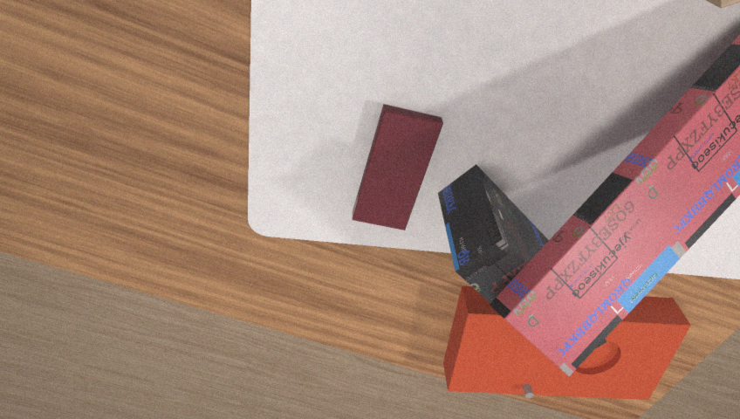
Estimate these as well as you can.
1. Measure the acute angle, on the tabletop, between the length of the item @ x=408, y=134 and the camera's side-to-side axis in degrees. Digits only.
76
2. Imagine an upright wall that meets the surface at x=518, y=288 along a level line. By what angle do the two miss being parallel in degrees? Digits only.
0
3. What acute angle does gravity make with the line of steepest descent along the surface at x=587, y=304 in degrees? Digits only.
68
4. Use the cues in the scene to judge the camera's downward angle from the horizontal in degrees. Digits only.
56
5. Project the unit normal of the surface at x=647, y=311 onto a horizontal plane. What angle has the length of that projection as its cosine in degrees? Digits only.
0
